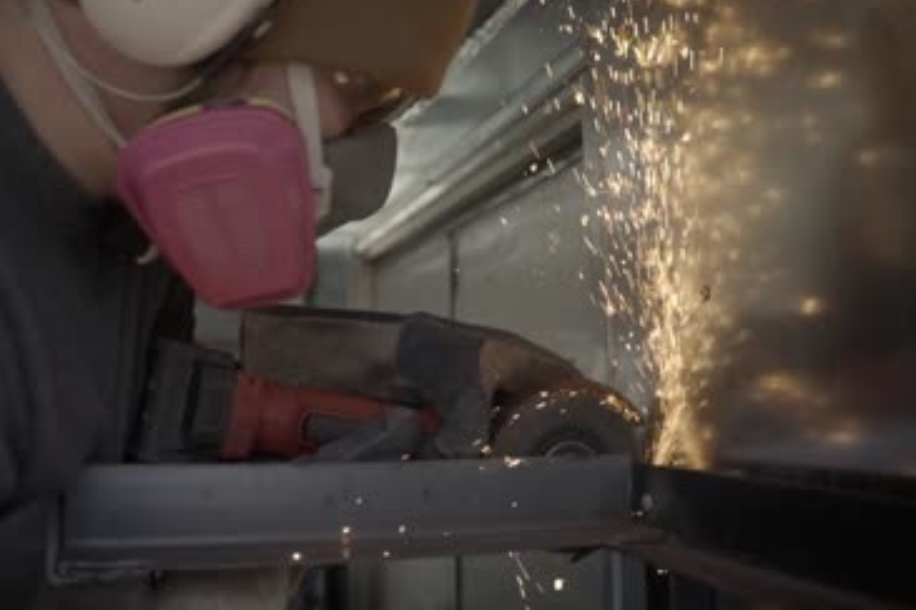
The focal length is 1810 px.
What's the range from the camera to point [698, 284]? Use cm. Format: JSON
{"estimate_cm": 108.9}
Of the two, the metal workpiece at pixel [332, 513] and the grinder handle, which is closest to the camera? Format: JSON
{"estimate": "metal workpiece"}
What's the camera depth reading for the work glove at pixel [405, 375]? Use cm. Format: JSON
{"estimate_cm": 117.5}
